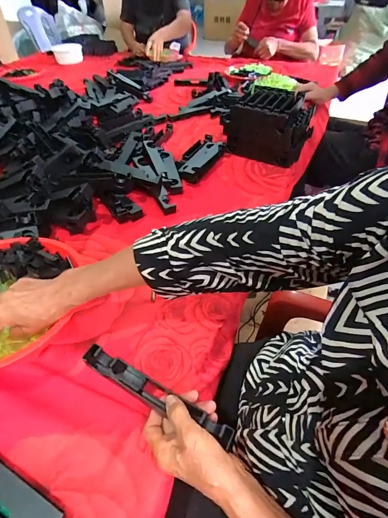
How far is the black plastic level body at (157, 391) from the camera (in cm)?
36.6
